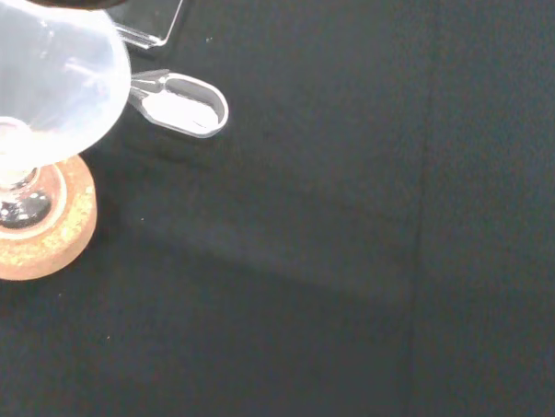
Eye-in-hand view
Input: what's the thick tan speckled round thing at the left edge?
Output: a cork ring stand
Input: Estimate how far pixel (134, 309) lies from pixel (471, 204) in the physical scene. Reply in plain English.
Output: I'd say 9.9 inches.
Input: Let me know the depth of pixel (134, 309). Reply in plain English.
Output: 12.8 inches or so.
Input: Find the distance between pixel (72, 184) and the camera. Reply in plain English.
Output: Maybe 12.4 inches.
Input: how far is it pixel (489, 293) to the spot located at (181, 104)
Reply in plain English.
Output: Best guess: 9.7 inches.
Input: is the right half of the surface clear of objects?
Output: yes, it's empty
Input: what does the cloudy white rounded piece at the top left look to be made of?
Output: It looks like translucent plastic.
